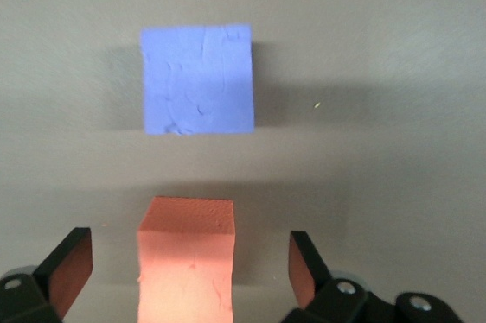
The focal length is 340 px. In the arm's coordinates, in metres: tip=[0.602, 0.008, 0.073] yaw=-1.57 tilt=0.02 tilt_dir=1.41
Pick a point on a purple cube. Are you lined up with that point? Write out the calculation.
Purple cube: at (198, 79)
Going straight down, the gripper lands at: (196, 216)
Offset right in the picture ~ 0.004 m
Offset up in the picture ~ 0.083 m
Picture right, in the arm's axes = (cos(yaw), sin(yaw)) = (cos(-1.57), sin(-1.57)) = (0.001, -1.000)
Picture up, in the arm's axes = (-sin(yaw), cos(yaw)) = (1.000, 0.001)
Move = offset right * picture right + offset up * picture up = 0.004 * (0.001, -1.000) + 0.083 * (1.000, 0.001) = (0.083, -0.004) m
New position = tip + move = (0.602, 0.008) + (0.083, -0.004) = (0.685, 0.004) m
Distance to move = sqrt(0.083**2 + (-0.004)**2) = 0.083 m
Lined up (within 0.02 m)? 0.083 >= 0.02, so no
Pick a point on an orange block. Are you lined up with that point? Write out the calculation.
Orange block: at (187, 257)
Going straight down, the gripper lands at: (196, 216)
Offset right in the picture ~ -0.005 m
Offset up in the picture ~ -0.018 m
Picture right, in the arm's axes = (cos(yaw), sin(yaw)) = (cos(-1.57), sin(-1.57)) = (0.001, -1.000)
Picture up, in the arm's axes = (-sin(yaw), cos(yaw)) = (1.000, 0.001)
Move = offset right * picture right + offset up * picture up = -0.005 * (0.001, -1.000) + (-0.018) * (1.000, 0.001) = (-0.018, 0.005) m
New position = tip + move = (0.602, 0.008) + (-0.018, 0.005) = (0.584, 0.013) m
Distance to move = sqrt((-0.018)**2 + 0.005**2) = 0.019 m
Lined up (within 0.02 m)? 0.019 < 0.02, so yes
